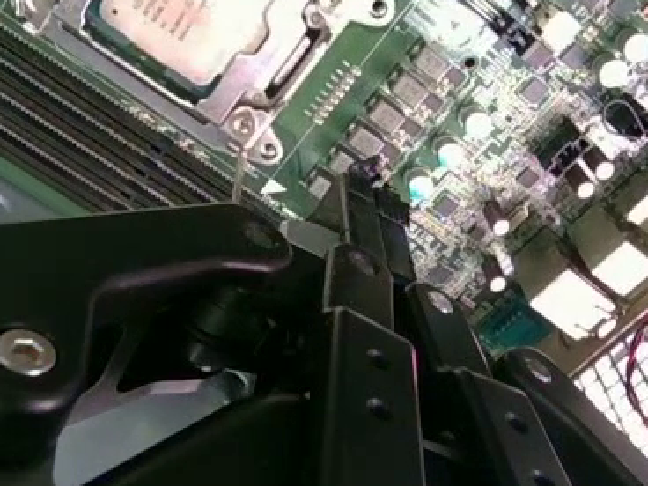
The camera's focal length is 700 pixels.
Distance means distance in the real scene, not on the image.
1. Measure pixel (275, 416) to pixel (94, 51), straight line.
160 mm
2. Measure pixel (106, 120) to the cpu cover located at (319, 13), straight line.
75 mm
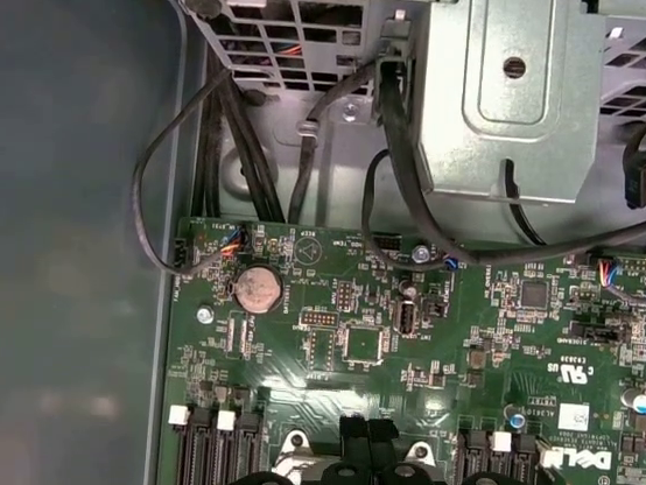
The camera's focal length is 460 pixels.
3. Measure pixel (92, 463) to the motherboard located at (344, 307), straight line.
112 mm
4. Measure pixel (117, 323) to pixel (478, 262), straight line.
143 mm
